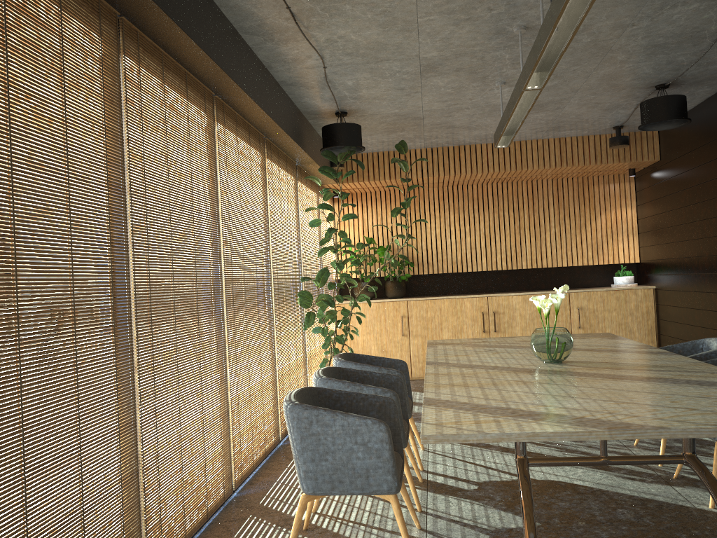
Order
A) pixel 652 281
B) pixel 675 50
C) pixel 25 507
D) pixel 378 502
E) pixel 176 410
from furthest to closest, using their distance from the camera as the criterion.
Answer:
pixel 652 281 → pixel 675 50 → pixel 378 502 → pixel 176 410 → pixel 25 507

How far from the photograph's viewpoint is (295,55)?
17.1ft

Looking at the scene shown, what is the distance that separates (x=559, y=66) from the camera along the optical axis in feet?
19.2

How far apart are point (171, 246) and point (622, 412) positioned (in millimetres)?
2672

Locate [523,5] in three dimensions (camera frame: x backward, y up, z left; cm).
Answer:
(-448, 190, -119)

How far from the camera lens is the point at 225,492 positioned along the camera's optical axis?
14.8 feet

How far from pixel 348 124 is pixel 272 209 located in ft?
4.42

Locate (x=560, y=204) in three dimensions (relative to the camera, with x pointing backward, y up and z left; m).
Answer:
(-10.06, 1.04, -3.27)

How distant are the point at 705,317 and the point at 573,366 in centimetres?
448

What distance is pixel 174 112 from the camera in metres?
3.99

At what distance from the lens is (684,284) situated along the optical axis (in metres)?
8.21

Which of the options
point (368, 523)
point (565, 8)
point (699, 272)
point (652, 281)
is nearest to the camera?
point (565, 8)

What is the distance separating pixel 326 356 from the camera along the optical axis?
355 inches

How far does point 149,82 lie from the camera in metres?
3.66

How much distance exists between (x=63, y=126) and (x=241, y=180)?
2.63 m

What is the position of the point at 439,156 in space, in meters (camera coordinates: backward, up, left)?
(-9.17, 1.66, -1.19)

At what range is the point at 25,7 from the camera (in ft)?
8.30

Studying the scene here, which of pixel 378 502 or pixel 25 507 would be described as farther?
pixel 378 502

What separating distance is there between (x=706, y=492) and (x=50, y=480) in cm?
409

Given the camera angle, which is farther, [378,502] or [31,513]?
[378,502]

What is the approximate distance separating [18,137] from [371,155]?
7111 millimetres

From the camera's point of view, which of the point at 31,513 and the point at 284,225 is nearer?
the point at 31,513

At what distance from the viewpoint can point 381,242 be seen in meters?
10.4
